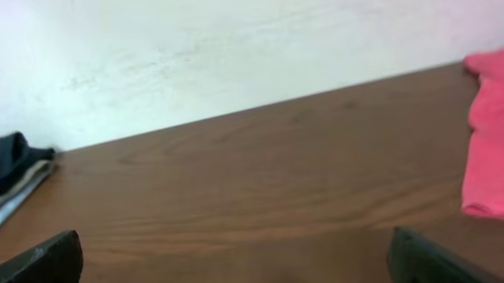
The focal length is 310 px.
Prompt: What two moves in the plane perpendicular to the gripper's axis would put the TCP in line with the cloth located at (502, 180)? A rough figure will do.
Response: right 27 centimeters and down 9 centimeters

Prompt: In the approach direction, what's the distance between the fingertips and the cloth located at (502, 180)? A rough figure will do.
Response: 19 centimeters

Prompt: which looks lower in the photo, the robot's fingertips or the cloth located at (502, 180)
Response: the robot's fingertips

